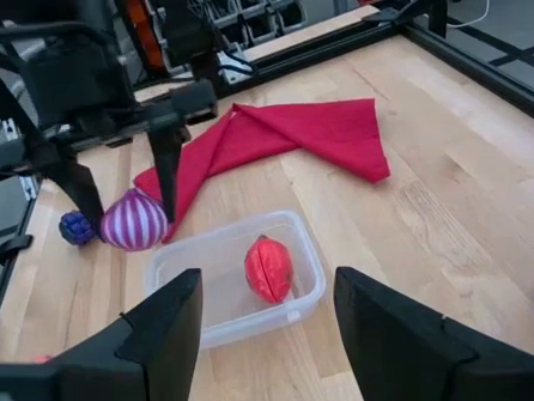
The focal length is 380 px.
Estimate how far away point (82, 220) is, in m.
0.534
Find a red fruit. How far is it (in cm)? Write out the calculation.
Pixel: (267, 259)
Edge pixels: (257, 294), (282, 244)
Size in the image = √((282 − 257)² + (294 − 244)²) = 56 px
Physical size ≈ 5.5 cm
Distance = focal length × physical size / size in the image = 380 × 5.5 / 56 = 37.3 cm
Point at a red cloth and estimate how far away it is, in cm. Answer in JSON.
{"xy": [331, 127], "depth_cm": 55.3}
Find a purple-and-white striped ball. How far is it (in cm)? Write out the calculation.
Pixel: (134, 222)
Edge pixels: (114, 244), (157, 201)
Size in the image = √((157 − 114)² + (244 − 201)²) = 61 px
Physical size ≈ 4.7 cm
Distance = focal length × physical size / size in the image = 380 × 4.7 / 61 = 29.3 cm
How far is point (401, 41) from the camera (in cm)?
70.1
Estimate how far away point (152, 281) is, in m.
0.422
